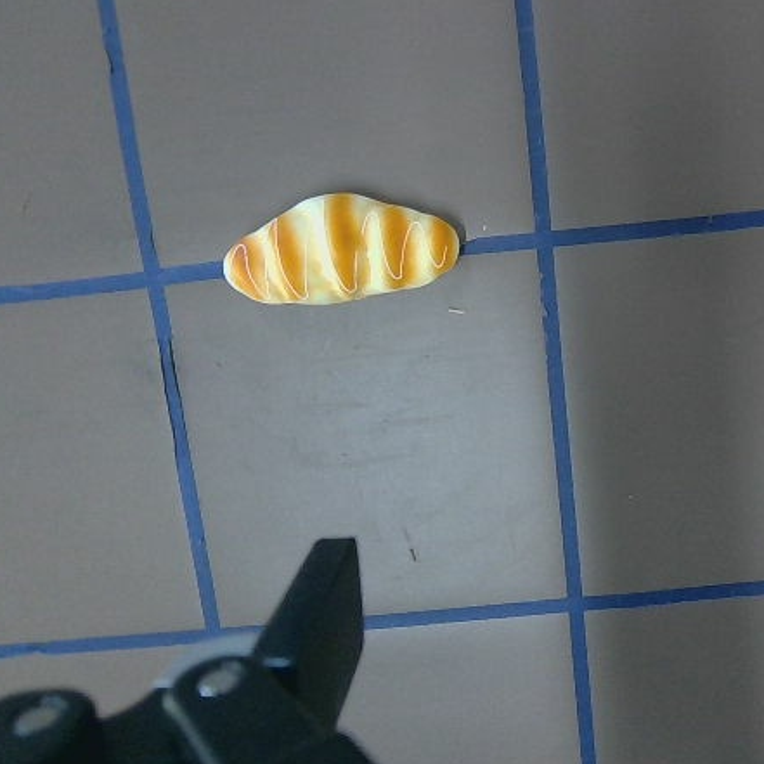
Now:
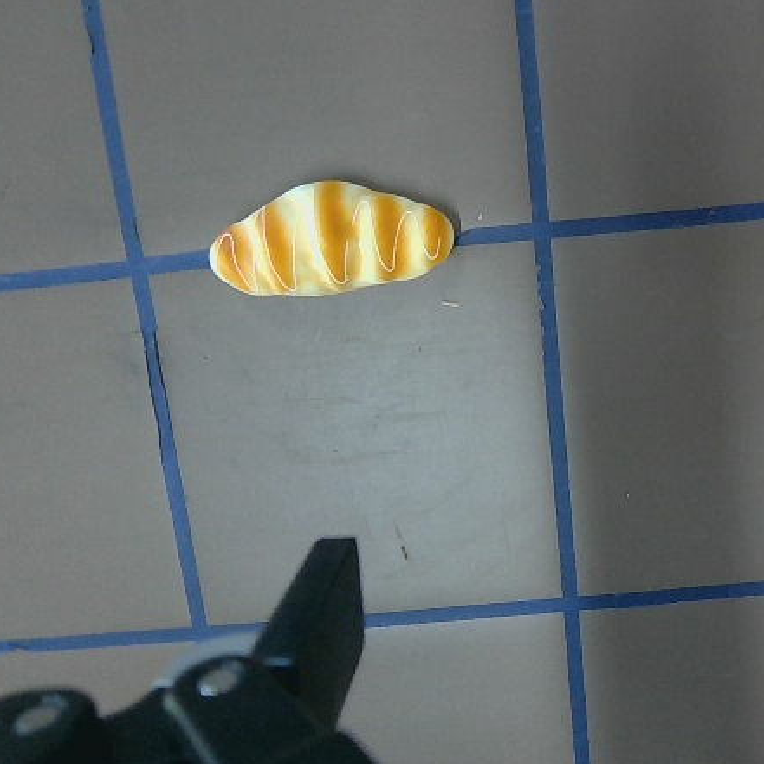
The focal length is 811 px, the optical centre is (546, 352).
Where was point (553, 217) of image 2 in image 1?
[555, 226]
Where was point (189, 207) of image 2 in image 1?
[204, 219]
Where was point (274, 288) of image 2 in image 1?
[286, 297]
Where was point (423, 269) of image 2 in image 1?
[429, 277]
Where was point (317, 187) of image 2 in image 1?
[328, 200]
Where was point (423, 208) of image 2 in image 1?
[430, 219]
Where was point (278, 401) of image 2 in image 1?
[289, 406]
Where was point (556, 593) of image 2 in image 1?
[561, 593]
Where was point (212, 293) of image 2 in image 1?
[226, 302]
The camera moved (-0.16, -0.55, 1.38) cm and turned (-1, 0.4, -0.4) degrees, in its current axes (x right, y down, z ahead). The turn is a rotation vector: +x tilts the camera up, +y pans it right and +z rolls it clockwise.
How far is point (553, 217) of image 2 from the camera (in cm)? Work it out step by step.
Same point in image 1: (555, 226)
Lens distortion: small
With the camera's turn undone = (555, 226) rotated by (1, -0.4, 0.4) degrees = (550, 212)
Disparity in y = 212 − 217 = -5 px, too small to triangulate
Depth ≈ 47.6 cm
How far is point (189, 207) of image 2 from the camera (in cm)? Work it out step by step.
Same point in image 1: (204, 219)
Lens distortion: small
With the camera's turn undone = (204, 219) rotated by (1, -0.4, 0.4) degrees = (197, 202)
Disparity in x = 197 − 189 = 8 px, too small to triangulate
Depth ≈ 47.3 cm
